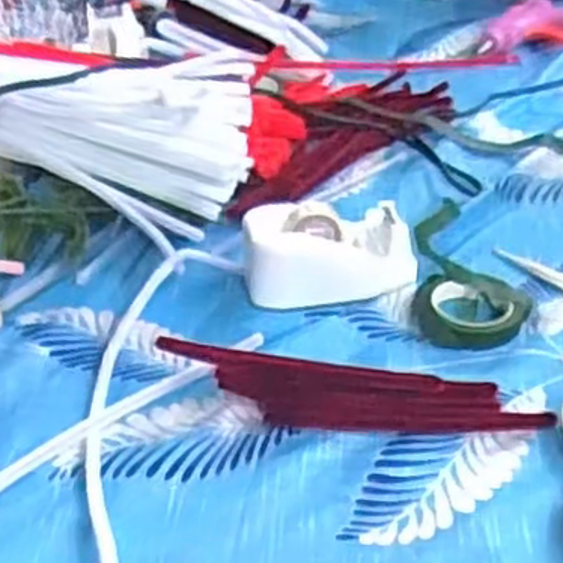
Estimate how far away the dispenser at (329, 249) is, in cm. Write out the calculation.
Opposite edges: (243, 261), (412, 244)
Physical span ≈ 10.3 cm
Apparent span = √((412 - 243)² + (261 - 244)²) = 170 px
Focal length ≈ 960 px
Depth = focal length × physical span / apparent span = 960 × 10.3 / 170 = 58.2 cm
